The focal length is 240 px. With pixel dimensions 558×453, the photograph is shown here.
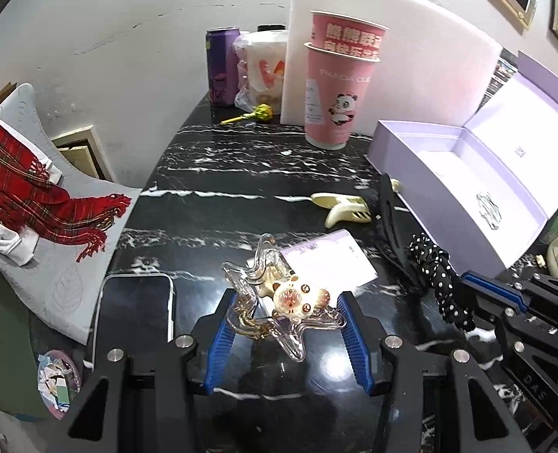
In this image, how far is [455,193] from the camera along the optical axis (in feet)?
0.89

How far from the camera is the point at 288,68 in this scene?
0.28 m

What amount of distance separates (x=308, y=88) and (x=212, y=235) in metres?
0.20

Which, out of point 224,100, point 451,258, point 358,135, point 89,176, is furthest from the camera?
point 89,176

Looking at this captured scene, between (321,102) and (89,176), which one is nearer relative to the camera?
(321,102)

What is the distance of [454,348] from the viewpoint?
0.482 feet

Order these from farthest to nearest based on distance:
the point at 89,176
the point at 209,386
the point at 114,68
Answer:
1. the point at 89,176
2. the point at 114,68
3. the point at 209,386

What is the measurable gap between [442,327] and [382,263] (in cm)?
8.2

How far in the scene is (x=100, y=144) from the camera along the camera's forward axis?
0.60m

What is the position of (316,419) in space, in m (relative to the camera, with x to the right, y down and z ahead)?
(0.024, 0.128, 0.120)

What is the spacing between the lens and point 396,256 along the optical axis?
0.637ft

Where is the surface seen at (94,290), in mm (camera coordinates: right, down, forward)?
(-436, 147, 430)

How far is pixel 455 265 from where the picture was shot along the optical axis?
193mm

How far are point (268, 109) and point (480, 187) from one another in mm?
364

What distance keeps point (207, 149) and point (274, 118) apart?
4.93 inches

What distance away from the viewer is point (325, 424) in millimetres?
118

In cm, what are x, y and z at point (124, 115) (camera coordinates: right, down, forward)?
(-45.3, -32.6, 54.1)

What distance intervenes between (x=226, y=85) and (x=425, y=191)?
1.096 feet

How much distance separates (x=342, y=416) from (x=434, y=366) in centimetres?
10.0

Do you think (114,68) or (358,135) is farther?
(114,68)

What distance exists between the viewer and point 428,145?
1.043ft

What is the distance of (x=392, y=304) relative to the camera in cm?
17.5
